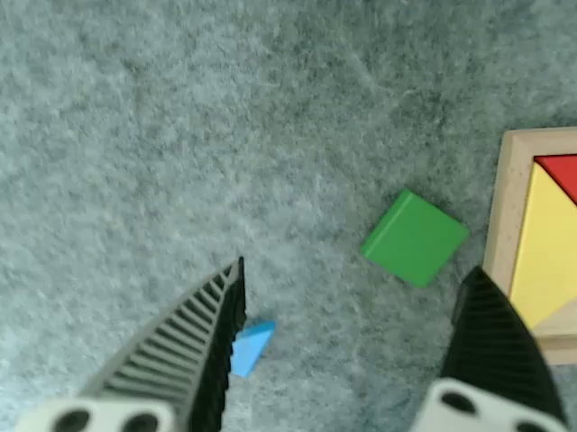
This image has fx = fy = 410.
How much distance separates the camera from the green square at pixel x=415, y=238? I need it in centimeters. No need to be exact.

~17 cm

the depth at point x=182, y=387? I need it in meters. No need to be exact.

~0.08 m

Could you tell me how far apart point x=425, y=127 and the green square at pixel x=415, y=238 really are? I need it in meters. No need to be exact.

~0.05 m

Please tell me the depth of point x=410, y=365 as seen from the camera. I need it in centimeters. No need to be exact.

~21 cm

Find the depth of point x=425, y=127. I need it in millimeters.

~160 mm

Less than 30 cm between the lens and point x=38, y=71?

Yes

